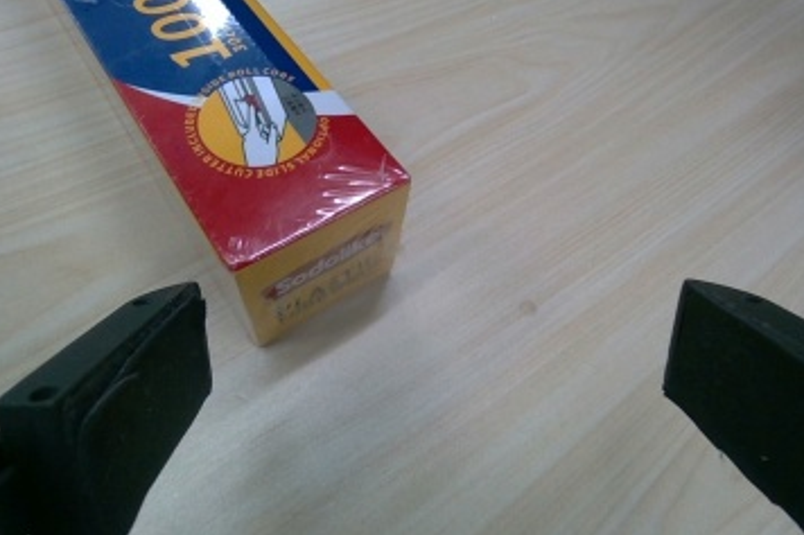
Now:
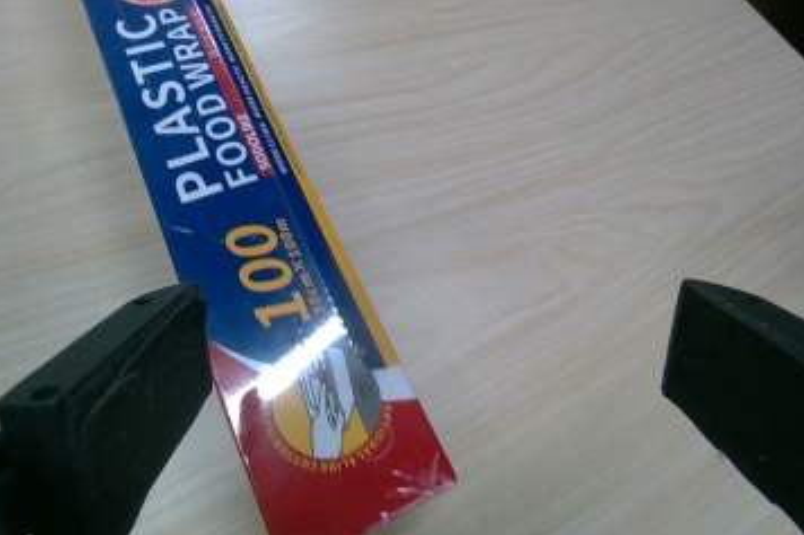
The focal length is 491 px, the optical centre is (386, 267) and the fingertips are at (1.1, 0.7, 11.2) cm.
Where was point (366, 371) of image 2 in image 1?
[297, 92]
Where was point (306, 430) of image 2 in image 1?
[236, 144]
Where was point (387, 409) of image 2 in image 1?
[323, 122]
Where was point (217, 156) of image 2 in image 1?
out of view
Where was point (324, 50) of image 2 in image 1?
out of view
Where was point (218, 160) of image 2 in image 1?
out of view
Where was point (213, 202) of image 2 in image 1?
out of view
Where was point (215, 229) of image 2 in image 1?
out of view
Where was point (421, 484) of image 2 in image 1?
[369, 178]
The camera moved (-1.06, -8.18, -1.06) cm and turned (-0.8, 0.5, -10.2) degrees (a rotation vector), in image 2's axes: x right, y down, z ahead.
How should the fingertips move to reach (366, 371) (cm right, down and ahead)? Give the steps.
In image 1: (297, 92)
Lens distortion: small
With the camera's turn undone = (297, 92) rotated by (0.8, -0.5, 10.2) degrees = (325, 71)
Parallax in y = 71 - 371 = -300 px
Pixels from centre = 71 - 267 = -196 px
Depth = (focal length · move down - pixels from centre · move ahead) / parallax = (491 · (-8.18) - (-196) · (-1.06)) / (-300) = (-4016.38 - 207.76) / (-300) = -4224.14 / (-300) = 14.1 cm
Right of the camera = (x - centre x) · depth / focal length = (366 - 386) · 14.1 / 491 = -0.6 cm
Down from the camera = (y - centre y) · depth / focal length = (371 - 267) · 14.1 / 491 = 3.0 cm
From the fingertips = (right, down, depth) - fingertips = (-0.6, 3.0, 14.1) - (1.1, 0.7, 11.2) = (-1.7, 2.3, 2.9) cm
Between the fingers? no
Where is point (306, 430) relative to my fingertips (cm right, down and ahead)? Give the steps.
In image 1: (236, 144)
Lens distortion: small
With the camera's turn undone = (236, 144) rotated by (0.8, -0.5, 10.2) degrees = (256, 111)
Parallax in y = 111 - 430 = -319 px
Pixels from centre = 111 - 267 = -156 px
Depth = (focal length · move down - pixels from centre · move ahead) / parallax = (491 · (-8.18) - (-156) · (-1.06)) / (-319) = (-4016.38 - 165.36) / (-319) = -4181.74 / (-319) = 13.1 cm
Right of the camera = (x - centre x) · depth / focal length = (306 - 386) · 13.1 / 491 = -2.1 cm
Down from the camera = (y - centre y) · depth / focal length = (430 - 267) · 13.1 / 491 = 4.3 cm
From the fingertips = (right, down, depth) - fingertips = (-2.1, 4.3, 13.1) - (1.1, 0.7, 11.2) = (-3.2, 3.6, 1.9) cm
Between the fingers? no
